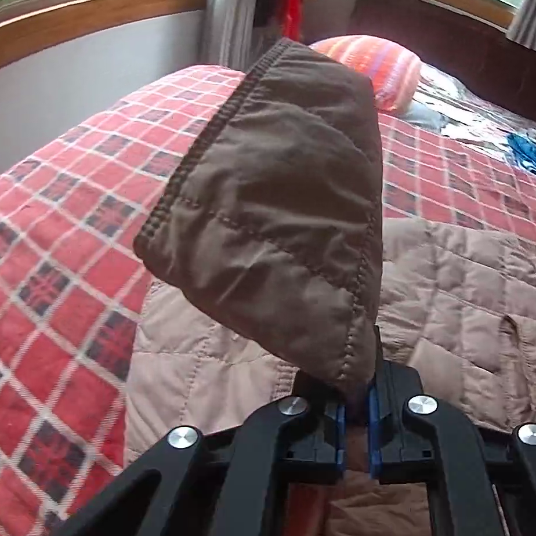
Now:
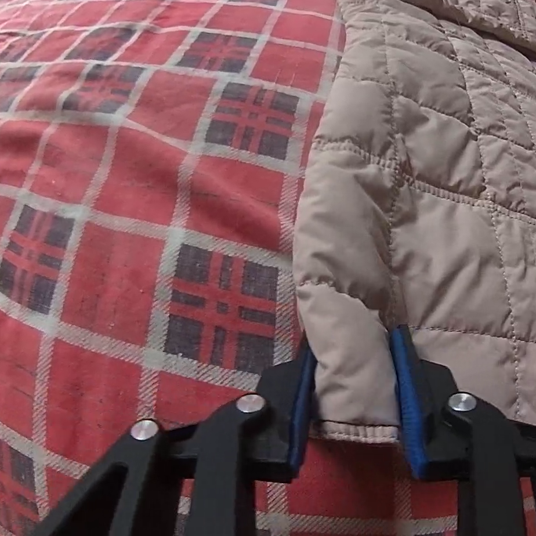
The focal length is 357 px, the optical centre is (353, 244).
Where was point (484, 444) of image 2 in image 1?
on the gripper
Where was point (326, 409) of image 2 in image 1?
out of view
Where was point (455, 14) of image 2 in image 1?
hidden
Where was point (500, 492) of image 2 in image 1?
on the gripper
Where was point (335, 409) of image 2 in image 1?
out of view
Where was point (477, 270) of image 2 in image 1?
out of view
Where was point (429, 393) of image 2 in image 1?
on the gripper
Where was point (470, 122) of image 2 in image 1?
out of view
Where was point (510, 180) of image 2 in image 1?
out of view
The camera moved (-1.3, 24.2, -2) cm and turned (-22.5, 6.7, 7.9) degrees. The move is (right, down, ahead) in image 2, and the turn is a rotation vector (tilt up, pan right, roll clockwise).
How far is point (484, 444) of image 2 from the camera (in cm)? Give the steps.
Same point in image 1: it moves with the camera, so can't triangulate
Depth ~ 6.2 cm
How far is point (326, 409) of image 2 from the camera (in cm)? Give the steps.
Same point in image 1: out of view, so can't triangulate
Depth ~ 9.1 cm
